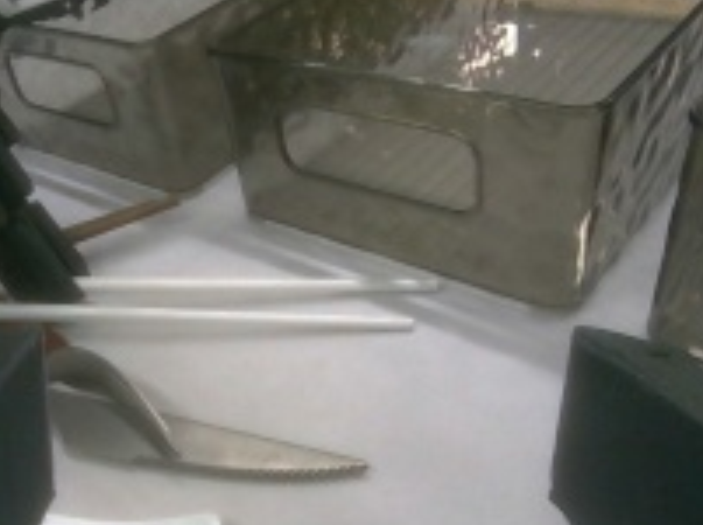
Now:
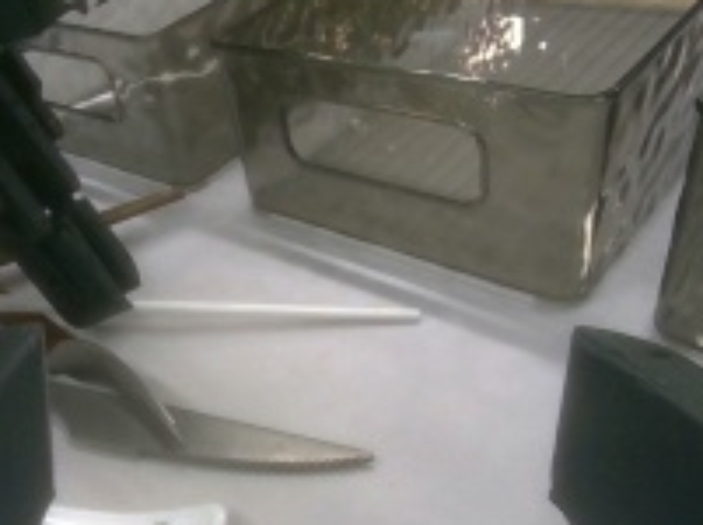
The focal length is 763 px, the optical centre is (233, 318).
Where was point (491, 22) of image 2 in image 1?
[485, 30]
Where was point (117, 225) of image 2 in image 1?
[111, 232]
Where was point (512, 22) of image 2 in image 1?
[506, 30]
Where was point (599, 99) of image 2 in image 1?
[593, 110]
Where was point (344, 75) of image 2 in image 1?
[339, 83]
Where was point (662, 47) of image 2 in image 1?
[656, 57]
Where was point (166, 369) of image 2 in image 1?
[160, 376]
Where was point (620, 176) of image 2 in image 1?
[614, 186]
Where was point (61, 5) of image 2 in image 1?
moved
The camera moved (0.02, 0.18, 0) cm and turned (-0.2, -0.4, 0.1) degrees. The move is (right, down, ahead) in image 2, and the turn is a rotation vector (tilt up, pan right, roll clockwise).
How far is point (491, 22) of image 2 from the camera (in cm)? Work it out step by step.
In image 1: (485, 30)
Lens distortion: small
Without the rotation = (485, 30) rotated by (0.2, 0.4, -0.1) degrees = (491, 26)
Shift in y = 26 − 22 = 4 px, too small to triangulate
Depth by eye ≈ 44.2 cm
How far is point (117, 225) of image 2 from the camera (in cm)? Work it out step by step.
In image 1: (111, 232)
Lens distortion: small
Without the rotation = (111, 232) rotated by (0.2, 0.4, -0.1) degrees = (116, 230)
Shift in y = 230 − 225 = 5 px, too small to triangulate
Depth by eye ≈ 35.3 cm
